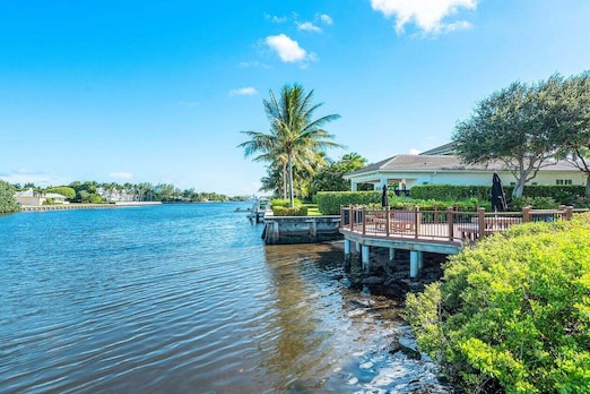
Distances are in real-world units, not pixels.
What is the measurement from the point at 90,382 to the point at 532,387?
20.7ft

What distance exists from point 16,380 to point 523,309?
7817 mm

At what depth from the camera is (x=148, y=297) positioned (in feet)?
35.6

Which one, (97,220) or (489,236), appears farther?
(97,220)

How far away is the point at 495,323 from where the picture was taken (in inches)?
157

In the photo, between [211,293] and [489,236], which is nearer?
[489,236]

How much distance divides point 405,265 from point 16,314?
1272cm

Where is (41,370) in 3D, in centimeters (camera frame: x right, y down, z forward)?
(-463, 316, 620)

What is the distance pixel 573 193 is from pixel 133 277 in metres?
26.9

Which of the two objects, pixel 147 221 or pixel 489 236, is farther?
pixel 147 221

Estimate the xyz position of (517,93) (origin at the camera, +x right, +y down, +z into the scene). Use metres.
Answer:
(13.69, -6.41, 22.39)

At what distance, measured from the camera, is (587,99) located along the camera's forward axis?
20.1 metres

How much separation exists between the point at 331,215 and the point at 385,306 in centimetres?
1547

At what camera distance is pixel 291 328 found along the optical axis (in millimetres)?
8262

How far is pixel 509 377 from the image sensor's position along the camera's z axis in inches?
140

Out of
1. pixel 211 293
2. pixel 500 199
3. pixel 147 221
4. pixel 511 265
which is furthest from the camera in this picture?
pixel 147 221

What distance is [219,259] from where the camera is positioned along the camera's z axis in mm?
17565

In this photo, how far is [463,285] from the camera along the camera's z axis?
604cm

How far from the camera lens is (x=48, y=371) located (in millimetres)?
6150

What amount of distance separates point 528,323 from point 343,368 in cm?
349

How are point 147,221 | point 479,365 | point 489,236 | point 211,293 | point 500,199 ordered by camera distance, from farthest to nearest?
point 147,221 > point 500,199 > point 211,293 > point 489,236 > point 479,365

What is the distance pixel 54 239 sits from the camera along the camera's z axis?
28103mm

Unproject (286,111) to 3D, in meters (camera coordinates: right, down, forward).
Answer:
(-0.83, -7.74, 31.77)
